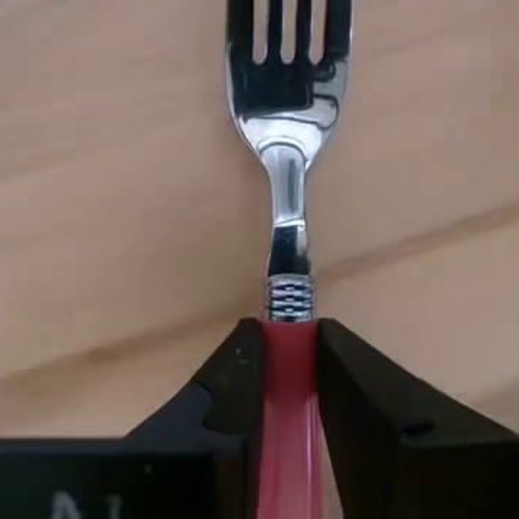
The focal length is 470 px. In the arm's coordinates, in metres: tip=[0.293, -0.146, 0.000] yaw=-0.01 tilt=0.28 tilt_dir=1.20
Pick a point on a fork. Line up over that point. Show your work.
Fork: pixel (286, 95)
Where the gripper would land: (267, 323)
Error right in the image ≈ 0.002 m
Error up in the image ≈ 0.060 m
Image right, in the arm's axes = (cos(yaw), sin(yaw)) = (cos(-0.01), sin(-0.01)) = (1.000, -0.010)
Image up, in the arm's axes = (-sin(yaw), cos(yaw)) = (0.010, 1.000)
Move = error right × image right + error up × image up = 0.002 × (1.000, -0.010) + 0.060 × (0.010, 1.000) = (0.003, 0.060) m
Target = tip + move = (0.293, -0.146) + (0.003, 0.060) = (0.296, -0.086) m
Length of the move = √(0.003² + 0.060²) = 0.060 m
Lined up before the move (within 0.02 m)? 0.060 ≥ 0.02, so no
